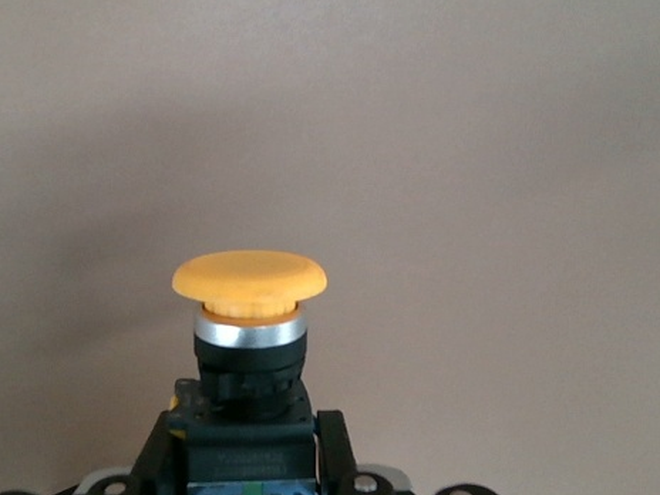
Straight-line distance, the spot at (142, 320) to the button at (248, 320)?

The button at (248, 320) lies at a distance from the spot at (142, 320) of about 31.5 cm.

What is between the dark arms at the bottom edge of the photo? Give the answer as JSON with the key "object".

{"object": "a push button with a rounded cap on a black body"}

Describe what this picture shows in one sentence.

A yellow-orange mushroom-shaped push button with a silver ring and a black body stands between dark mechanical parts, in front of a plain greyish-beige background.

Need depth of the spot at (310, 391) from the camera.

Seen from the camera, the spot at (310, 391) lies at a depth of 45.7 cm.

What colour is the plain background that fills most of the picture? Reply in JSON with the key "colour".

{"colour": "greyish beige"}

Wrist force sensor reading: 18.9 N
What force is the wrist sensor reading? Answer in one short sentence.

The wrist force sensor reads 18.9 N.

